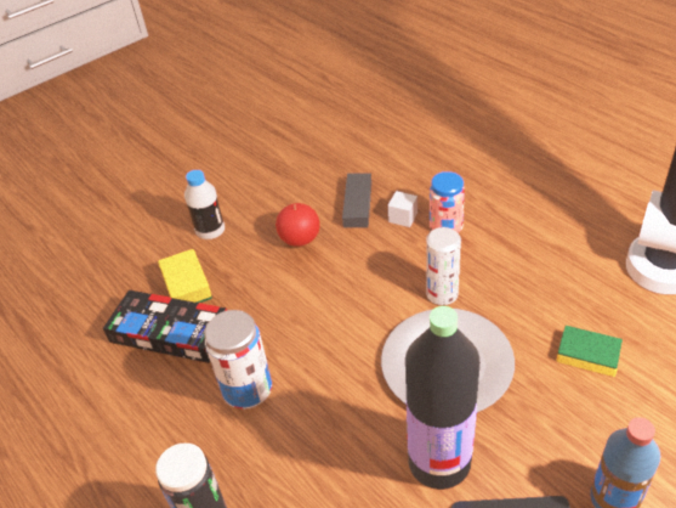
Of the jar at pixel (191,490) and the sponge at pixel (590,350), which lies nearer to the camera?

the jar

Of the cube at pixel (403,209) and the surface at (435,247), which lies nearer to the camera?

the surface at (435,247)

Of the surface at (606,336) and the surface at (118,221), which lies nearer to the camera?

the surface at (606,336)

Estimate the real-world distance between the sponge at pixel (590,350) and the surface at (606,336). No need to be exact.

approx. 4 centimeters

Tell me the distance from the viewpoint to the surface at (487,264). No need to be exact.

approx. 128 centimeters

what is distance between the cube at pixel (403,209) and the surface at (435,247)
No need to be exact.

approx. 22 centimeters

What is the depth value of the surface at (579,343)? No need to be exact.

approx. 111 centimeters

